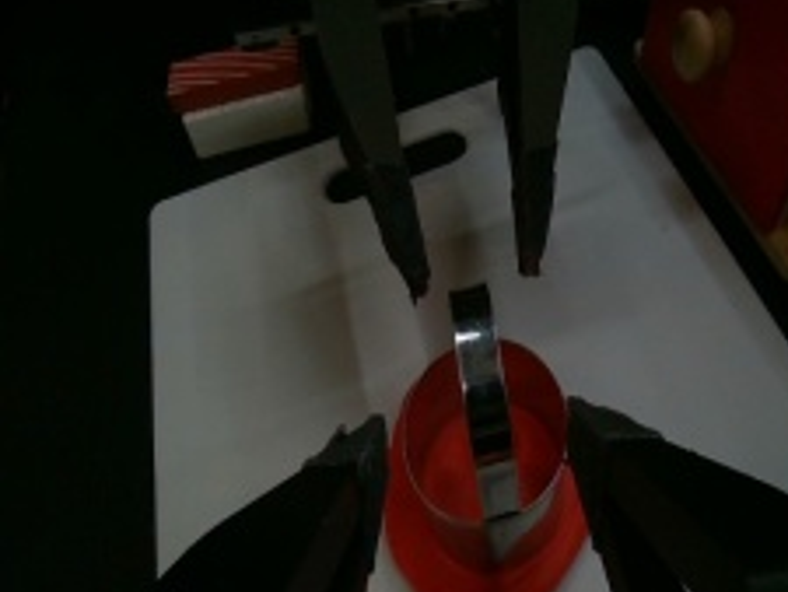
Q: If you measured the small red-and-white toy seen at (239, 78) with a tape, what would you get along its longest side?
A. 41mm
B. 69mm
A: B.
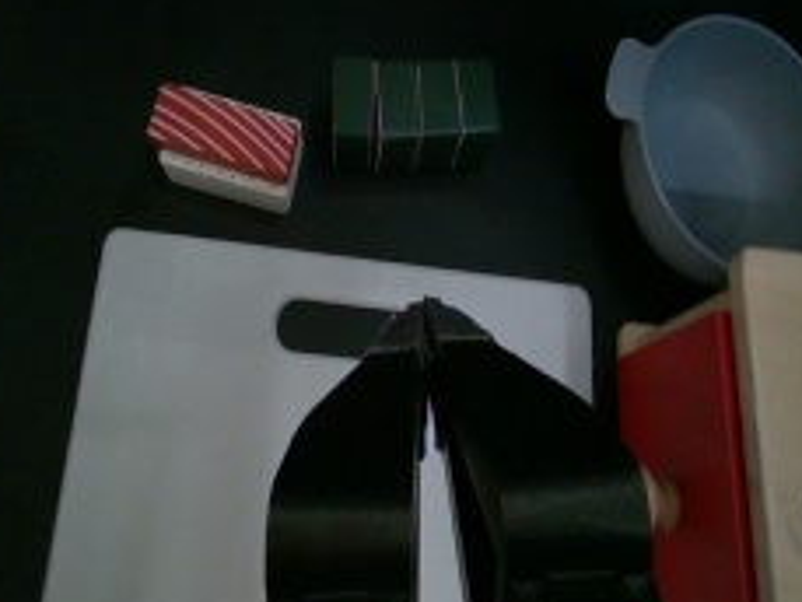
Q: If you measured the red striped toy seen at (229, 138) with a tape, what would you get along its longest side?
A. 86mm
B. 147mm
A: A.
